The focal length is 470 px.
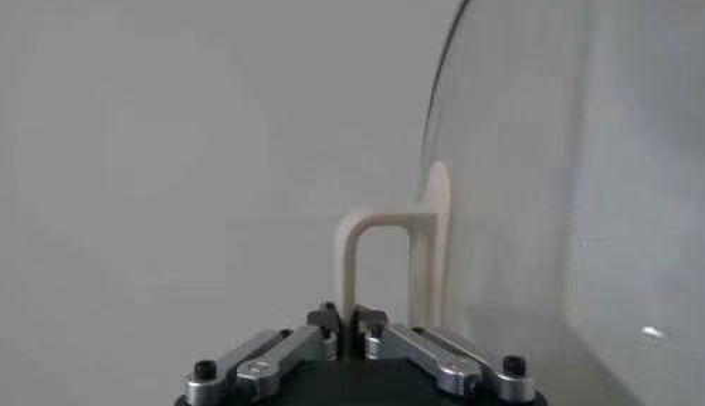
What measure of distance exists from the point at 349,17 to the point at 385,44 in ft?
0.145

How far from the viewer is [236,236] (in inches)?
20.23

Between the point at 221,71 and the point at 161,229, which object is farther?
the point at 161,229

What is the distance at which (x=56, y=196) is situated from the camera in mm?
498

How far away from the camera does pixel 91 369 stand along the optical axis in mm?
547

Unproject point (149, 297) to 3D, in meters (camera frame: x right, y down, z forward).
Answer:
(-0.238, 0.110, 0.528)

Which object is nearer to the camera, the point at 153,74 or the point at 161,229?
the point at 153,74

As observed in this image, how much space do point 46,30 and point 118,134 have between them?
0.412 ft

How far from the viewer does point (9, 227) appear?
50.5 cm

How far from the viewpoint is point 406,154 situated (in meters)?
0.500

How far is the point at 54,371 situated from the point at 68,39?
1.292ft

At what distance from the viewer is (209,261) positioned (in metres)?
0.519

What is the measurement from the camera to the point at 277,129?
48.9 centimetres

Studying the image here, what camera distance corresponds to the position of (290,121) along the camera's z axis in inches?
19.18

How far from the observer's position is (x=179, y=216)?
0.507 m

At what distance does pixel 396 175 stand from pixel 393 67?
11.1 cm

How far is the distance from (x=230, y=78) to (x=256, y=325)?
28.0 centimetres

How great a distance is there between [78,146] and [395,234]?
1.179 feet

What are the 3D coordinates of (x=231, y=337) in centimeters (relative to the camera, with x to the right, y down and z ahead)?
(-14.4, 15.9, 54.2)

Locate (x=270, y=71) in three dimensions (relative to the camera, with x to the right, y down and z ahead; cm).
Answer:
(-8.5, -13.5, 47.5)
